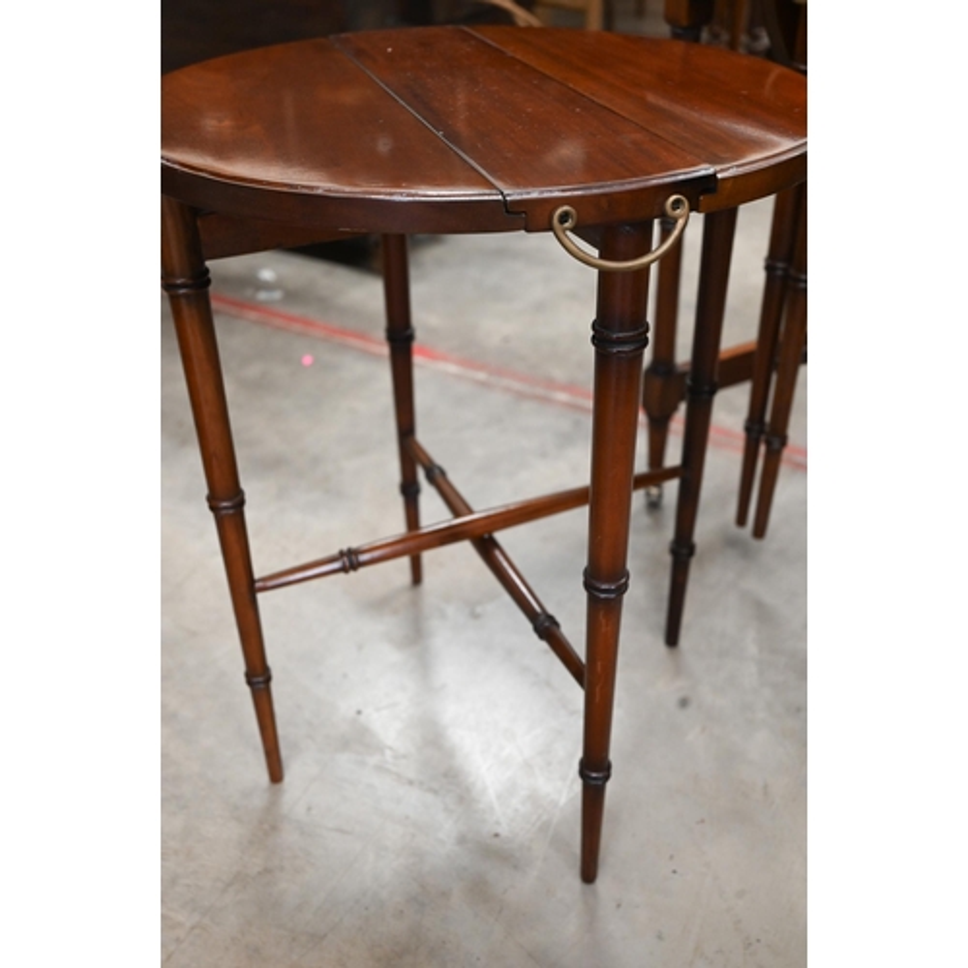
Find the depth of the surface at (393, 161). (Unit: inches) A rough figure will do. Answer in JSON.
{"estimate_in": 51}
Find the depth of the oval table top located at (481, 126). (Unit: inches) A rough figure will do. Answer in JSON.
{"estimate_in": 54}
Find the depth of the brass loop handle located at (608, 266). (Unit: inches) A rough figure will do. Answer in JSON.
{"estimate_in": 48}
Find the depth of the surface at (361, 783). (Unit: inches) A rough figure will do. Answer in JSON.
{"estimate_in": 68}
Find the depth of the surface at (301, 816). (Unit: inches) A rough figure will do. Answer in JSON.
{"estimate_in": 67}
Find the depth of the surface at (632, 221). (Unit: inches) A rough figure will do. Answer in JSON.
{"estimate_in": 50}
